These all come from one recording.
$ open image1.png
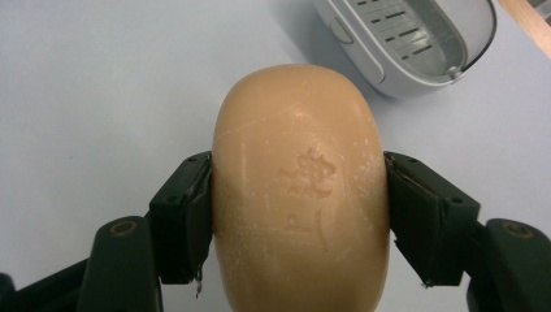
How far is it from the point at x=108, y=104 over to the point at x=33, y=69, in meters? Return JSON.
{"result_m": 0.057}
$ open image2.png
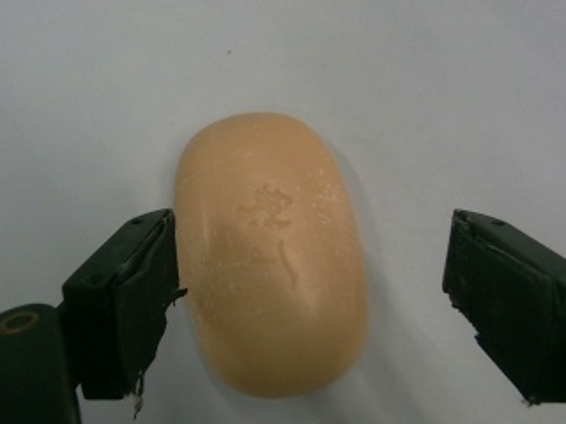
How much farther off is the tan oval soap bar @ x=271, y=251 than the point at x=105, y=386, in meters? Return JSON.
{"result_m": 0.047}
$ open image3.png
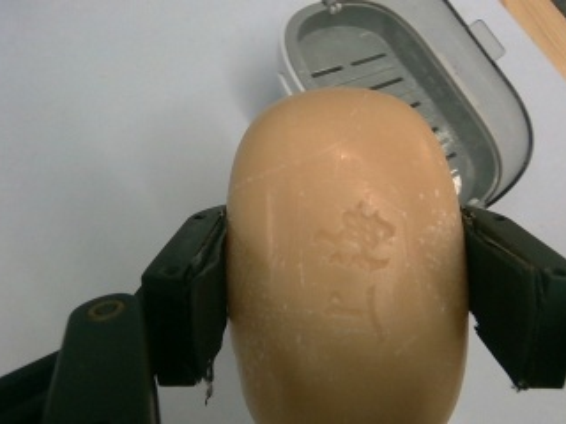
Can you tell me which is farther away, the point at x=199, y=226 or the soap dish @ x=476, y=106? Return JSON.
{"result": "soap dish @ x=476, y=106"}
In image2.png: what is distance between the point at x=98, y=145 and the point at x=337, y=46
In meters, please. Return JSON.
{"result_m": 0.105}
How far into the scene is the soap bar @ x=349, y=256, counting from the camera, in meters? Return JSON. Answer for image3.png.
{"result_m": 0.069}
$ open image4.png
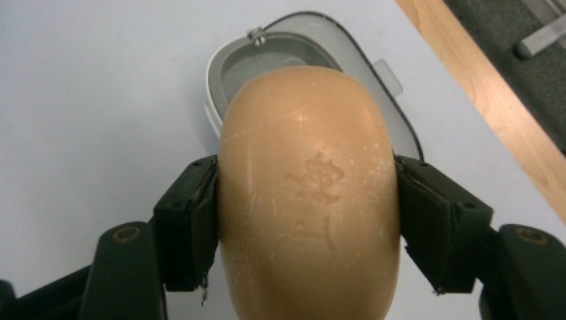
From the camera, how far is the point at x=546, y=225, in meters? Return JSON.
{"result_m": 0.210}
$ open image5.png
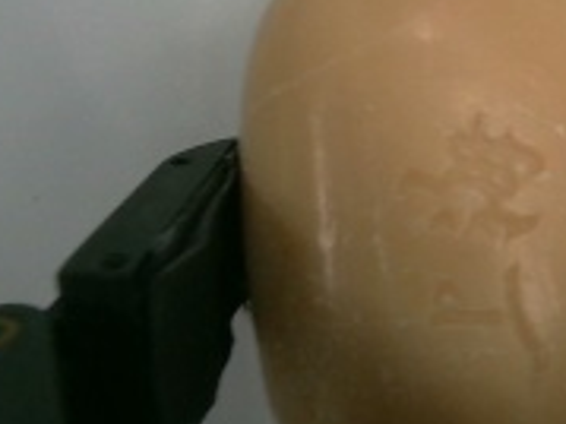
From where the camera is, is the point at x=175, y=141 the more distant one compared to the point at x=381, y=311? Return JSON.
{"result": true}
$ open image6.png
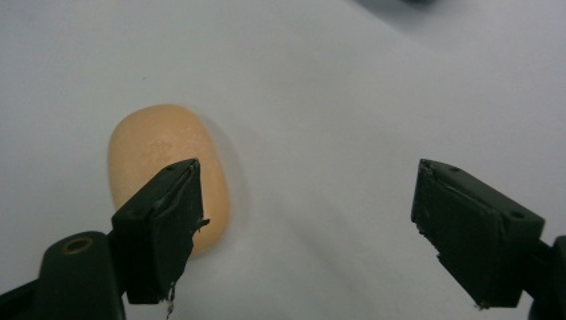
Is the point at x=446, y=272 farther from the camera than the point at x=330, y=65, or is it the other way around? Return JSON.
{"result": "point at x=330, y=65"}
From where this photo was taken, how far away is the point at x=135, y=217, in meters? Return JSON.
{"result_m": 0.062}
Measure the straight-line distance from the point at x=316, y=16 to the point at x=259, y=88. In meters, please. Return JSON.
{"result_m": 0.085}
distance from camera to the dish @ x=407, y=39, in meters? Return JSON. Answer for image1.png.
{"result_m": 0.201}
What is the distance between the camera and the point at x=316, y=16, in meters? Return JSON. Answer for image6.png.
{"result_m": 0.234}
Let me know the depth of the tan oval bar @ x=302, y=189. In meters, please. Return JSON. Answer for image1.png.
{"result_m": 0.071}
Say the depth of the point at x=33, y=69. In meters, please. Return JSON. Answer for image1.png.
{"result_m": 0.193}
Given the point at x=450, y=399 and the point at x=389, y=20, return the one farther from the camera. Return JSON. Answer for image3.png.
{"result": "point at x=389, y=20"}
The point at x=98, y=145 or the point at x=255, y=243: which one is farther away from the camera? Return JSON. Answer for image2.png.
{"result": "point at x=98, y=145"}
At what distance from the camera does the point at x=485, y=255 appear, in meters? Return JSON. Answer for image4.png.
{"result_m": 0.066}
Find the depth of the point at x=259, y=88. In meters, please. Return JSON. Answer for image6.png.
{"result_m": 0.203}
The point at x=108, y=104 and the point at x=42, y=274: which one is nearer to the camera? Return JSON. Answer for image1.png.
{"result": "point at x=42, y=274"}
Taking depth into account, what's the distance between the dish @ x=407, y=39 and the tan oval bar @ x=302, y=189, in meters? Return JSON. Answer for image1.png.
{"result_m": 0.181}
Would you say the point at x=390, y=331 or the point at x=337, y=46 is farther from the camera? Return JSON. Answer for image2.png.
{"result": "point at x=337, y=46"}
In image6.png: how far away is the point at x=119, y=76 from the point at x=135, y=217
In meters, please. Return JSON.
{"result_m": 0.176}
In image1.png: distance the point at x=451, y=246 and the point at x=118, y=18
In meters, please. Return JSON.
{"result_m": 0.247}
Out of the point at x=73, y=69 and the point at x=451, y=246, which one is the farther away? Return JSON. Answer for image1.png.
{"result": "point at x=73, y=69"}
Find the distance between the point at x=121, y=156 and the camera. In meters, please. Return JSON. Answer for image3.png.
{"result_m": 0.208}
